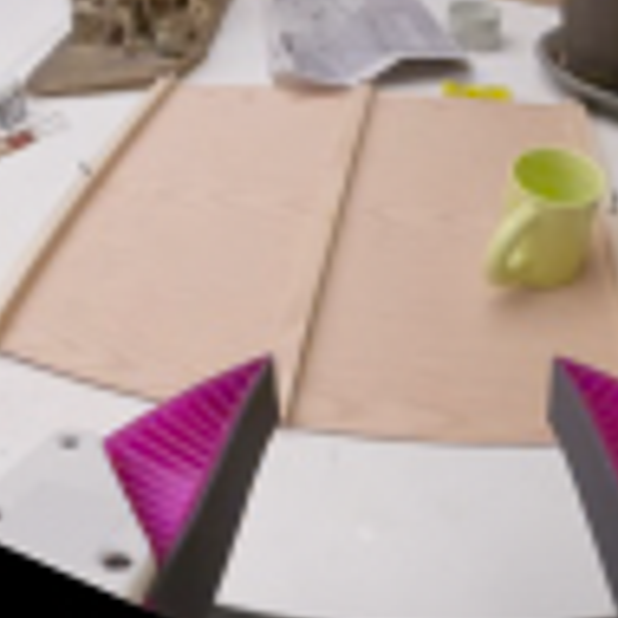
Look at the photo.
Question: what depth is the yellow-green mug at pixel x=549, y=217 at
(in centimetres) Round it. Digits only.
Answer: 40

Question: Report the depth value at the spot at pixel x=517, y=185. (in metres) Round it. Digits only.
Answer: 0.41

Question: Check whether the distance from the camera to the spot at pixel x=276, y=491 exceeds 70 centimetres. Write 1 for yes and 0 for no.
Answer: 0

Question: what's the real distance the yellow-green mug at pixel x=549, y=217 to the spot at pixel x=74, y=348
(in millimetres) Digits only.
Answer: 400

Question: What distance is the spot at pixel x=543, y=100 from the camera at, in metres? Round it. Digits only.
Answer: 0.65

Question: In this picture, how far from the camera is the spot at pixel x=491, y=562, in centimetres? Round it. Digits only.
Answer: 33

